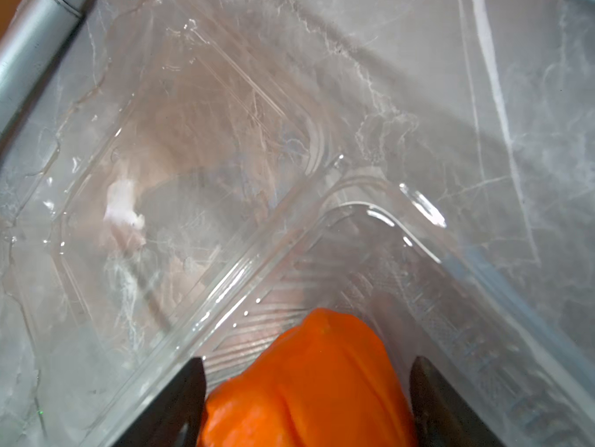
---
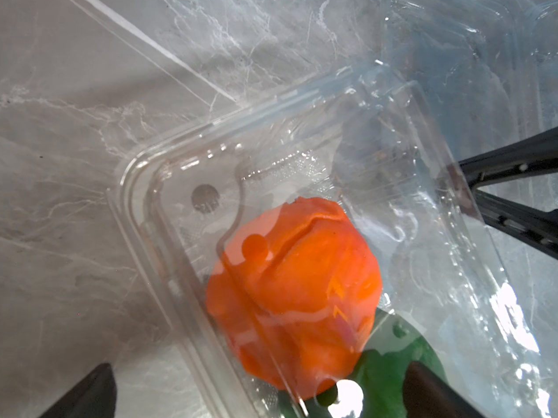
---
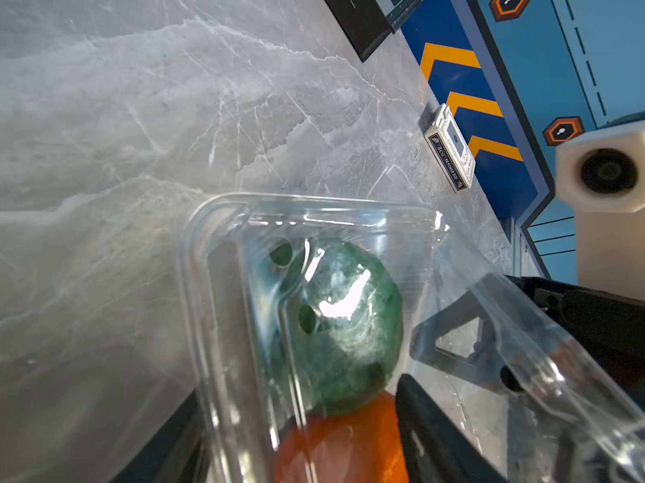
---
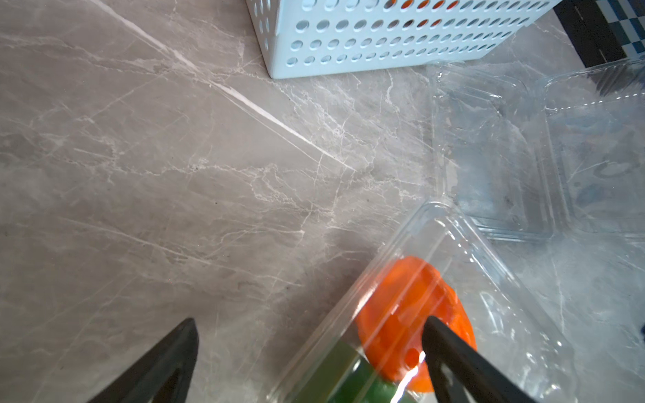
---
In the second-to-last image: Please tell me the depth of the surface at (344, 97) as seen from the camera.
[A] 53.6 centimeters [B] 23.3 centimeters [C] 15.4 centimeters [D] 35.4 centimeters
B
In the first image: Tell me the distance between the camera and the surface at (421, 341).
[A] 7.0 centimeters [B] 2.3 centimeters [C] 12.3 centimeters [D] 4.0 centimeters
C
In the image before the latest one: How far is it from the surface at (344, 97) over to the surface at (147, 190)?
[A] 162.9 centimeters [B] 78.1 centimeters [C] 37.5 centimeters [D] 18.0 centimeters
D
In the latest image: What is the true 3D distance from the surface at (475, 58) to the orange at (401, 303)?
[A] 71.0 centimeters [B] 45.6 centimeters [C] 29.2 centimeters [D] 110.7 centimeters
C
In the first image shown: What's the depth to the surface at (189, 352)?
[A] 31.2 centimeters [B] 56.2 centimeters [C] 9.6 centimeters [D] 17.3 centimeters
D
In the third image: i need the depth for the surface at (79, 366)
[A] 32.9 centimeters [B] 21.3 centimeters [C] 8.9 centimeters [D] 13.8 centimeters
C
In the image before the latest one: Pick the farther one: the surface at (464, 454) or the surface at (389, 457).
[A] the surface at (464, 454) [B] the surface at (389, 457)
B
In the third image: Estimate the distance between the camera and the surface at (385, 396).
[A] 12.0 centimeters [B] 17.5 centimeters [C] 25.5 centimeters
A
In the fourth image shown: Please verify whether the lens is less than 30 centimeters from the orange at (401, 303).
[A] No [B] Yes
B
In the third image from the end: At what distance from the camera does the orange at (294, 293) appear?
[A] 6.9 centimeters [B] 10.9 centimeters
B
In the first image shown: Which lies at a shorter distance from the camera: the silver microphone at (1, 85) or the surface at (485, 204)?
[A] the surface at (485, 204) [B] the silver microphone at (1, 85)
A
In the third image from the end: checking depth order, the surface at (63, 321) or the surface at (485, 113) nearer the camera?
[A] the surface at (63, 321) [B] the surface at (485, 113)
A
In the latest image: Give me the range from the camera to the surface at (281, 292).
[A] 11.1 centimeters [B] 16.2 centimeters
B
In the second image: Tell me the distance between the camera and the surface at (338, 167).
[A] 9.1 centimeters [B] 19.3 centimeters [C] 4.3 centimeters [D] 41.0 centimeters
B
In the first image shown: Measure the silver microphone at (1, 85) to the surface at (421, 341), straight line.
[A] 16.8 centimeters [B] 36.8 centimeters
B
